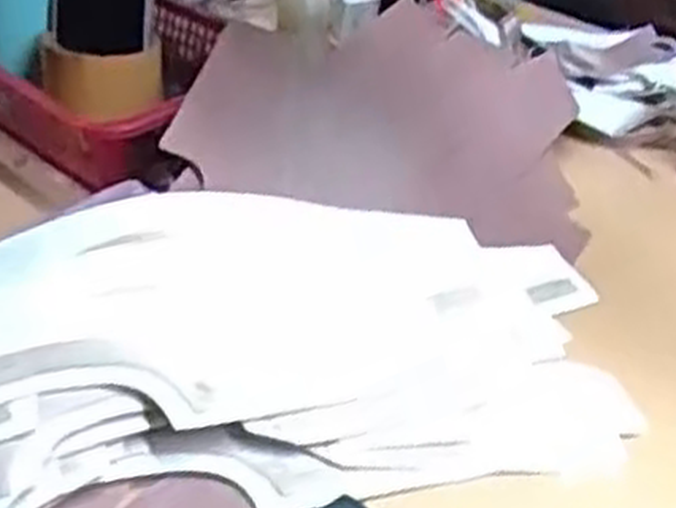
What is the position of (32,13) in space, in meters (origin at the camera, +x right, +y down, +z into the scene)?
(-0.273, -0.215, 0.999)

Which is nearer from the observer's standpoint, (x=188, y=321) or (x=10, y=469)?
(x=10, y=469)

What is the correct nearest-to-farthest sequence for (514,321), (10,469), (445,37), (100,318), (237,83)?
(10,469) < (100,318) < (514,321) < (237,83) < (445,37)

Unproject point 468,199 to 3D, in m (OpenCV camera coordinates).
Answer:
(0.090, -0.038, 0.756)

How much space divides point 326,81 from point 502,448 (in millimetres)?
325

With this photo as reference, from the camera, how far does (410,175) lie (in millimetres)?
758

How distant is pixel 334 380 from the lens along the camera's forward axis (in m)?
0.584

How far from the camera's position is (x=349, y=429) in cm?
56.9

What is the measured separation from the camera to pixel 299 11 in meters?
0.834

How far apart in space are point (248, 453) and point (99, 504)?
7.6cm

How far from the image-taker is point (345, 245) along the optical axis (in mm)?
650

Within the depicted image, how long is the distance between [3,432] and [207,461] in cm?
9.7

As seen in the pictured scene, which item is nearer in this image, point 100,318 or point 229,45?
point 100,318

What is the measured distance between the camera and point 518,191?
76.7 centimetres

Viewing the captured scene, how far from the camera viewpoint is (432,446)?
0.572 m

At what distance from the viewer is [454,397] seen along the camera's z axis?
1.957 feet

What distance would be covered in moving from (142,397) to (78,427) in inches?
1.32

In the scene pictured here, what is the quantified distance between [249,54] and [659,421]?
373 millimetres

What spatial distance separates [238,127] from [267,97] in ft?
0.123

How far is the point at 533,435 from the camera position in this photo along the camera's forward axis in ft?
1.917

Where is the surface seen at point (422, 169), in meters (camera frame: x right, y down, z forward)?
(0.059, -0.059, 0.765)

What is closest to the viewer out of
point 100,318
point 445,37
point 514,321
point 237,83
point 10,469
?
point 10,469
